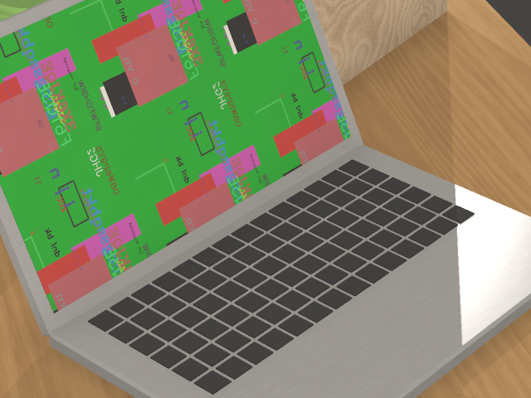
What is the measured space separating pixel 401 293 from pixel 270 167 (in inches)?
6.13

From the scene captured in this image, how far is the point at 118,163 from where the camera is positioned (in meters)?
1.09

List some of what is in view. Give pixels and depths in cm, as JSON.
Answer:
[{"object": "laptop", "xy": [232, 210], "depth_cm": 115.2}]

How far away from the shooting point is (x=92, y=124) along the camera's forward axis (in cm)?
107.7

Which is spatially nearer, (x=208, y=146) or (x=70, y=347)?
(x=70, y=347)

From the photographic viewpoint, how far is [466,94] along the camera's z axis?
1.32 meters

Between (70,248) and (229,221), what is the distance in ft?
0.44

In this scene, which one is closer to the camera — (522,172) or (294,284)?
(294,284)

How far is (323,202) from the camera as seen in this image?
1.17 meters

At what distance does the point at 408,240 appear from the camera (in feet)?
3.69

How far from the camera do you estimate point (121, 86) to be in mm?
1094

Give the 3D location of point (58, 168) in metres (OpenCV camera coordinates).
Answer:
(-0.133, -0.019, 1.058)

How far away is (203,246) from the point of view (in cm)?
112.6

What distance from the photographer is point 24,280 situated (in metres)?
1.04

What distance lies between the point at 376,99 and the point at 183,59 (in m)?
0.24

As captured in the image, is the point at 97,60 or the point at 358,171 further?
the point at 358,171

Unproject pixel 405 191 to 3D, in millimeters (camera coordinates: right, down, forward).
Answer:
(100, -5, 1178)

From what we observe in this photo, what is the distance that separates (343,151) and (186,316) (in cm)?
22.8
